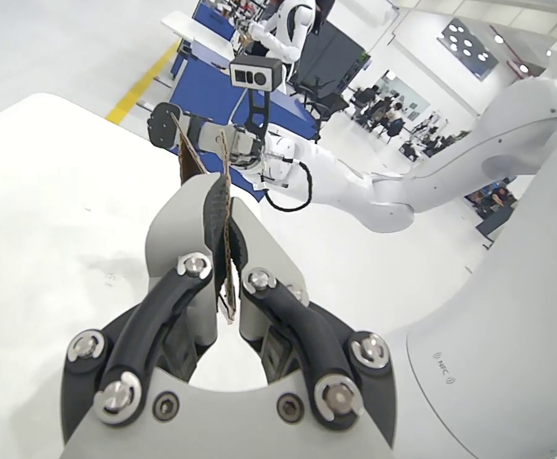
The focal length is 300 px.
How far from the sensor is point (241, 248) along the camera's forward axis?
103 mm

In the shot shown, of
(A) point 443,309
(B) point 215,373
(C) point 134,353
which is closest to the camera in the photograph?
(C) point 134,353

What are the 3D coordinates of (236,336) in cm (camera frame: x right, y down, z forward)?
(-6.7, 17.1, 47.7)

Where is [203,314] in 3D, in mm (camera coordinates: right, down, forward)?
(-24, 27, 92)

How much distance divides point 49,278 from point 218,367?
26.2 centimetres

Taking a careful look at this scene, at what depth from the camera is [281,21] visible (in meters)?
2.098

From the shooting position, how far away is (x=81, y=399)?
0.060 metres

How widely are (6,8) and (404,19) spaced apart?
7279 mm

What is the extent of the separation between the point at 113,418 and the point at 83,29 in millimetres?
3792

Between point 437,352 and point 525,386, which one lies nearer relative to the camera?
point 525,386

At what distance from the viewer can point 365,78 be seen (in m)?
6.848

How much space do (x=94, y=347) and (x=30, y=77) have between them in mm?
2473

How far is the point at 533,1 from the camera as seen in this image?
16.014ft

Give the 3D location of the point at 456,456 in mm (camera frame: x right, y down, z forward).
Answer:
(214, 274, 387)

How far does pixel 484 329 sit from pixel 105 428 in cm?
43.8

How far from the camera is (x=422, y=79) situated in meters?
6.708

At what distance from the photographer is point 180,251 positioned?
3.80 inches

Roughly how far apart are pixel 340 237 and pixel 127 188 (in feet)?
8.319

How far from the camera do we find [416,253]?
382.1 centimetres

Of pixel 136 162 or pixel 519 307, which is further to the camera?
pixel 136 162

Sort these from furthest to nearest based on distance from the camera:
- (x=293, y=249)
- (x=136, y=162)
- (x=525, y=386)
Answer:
(x=293, y=249) > (x=136, y=162) > (x=525, y=386)

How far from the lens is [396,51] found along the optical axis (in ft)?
21.646

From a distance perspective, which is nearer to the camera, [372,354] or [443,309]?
[372,354]
